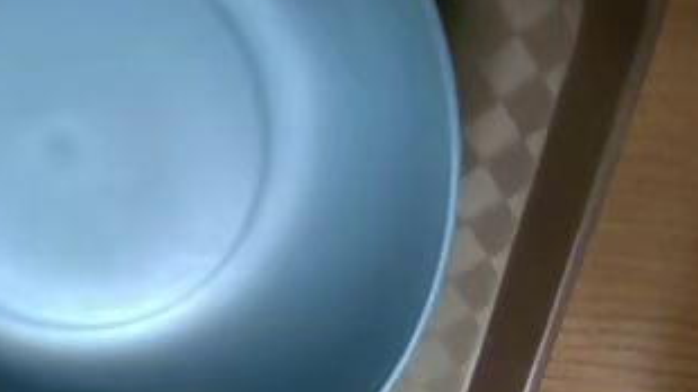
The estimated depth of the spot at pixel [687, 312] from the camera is 22.6 centimeters.
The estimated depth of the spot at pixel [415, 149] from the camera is 17.8 centimeters.
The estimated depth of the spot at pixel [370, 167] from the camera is 19.0 centimeters.
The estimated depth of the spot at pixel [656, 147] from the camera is 21.1 centimeters.
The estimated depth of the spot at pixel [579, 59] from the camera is 20.0 centimeters.
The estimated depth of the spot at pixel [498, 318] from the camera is 21.8 centimeters.
